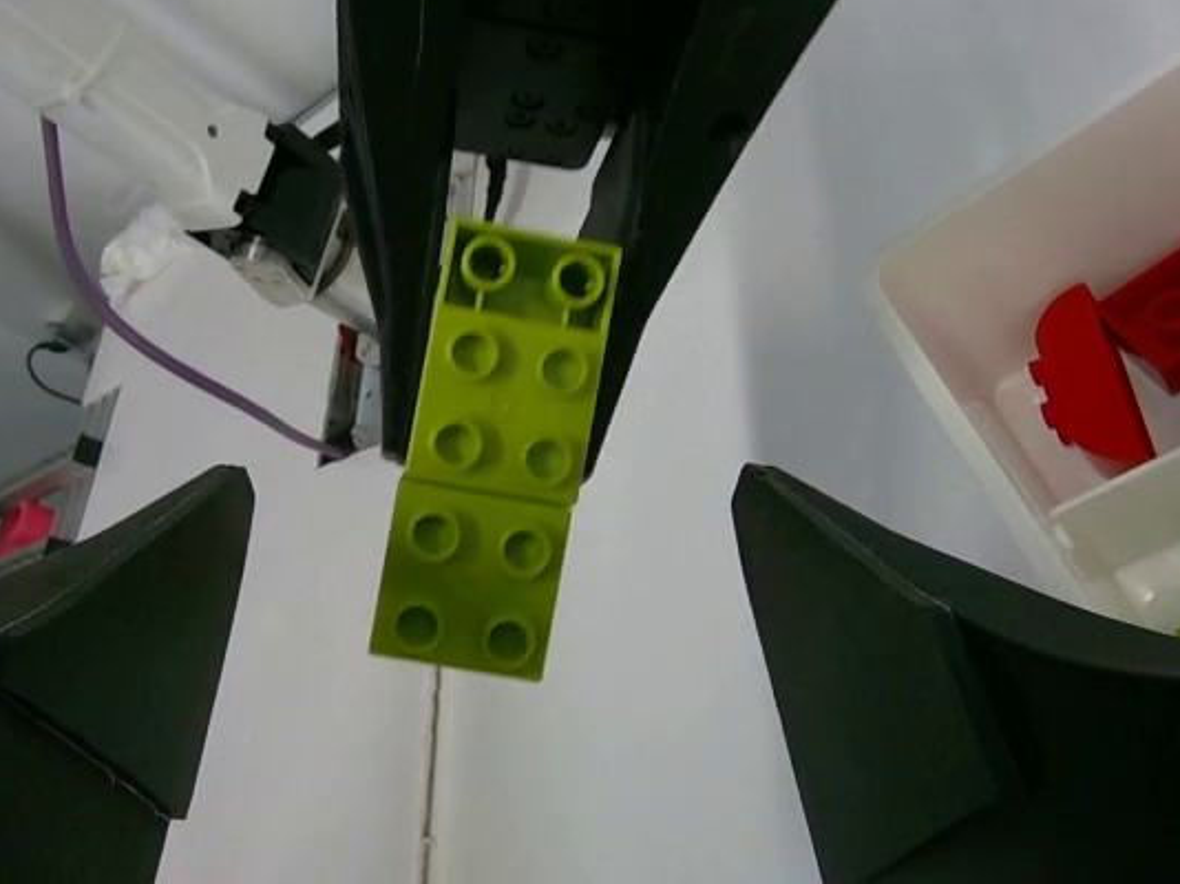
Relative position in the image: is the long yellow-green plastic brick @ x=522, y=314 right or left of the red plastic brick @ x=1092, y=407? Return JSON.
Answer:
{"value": "left"}
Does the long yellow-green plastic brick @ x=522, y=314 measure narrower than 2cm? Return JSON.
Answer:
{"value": false}
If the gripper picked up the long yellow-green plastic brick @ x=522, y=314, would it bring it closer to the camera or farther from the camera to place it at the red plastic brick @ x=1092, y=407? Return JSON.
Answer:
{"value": "farther"}
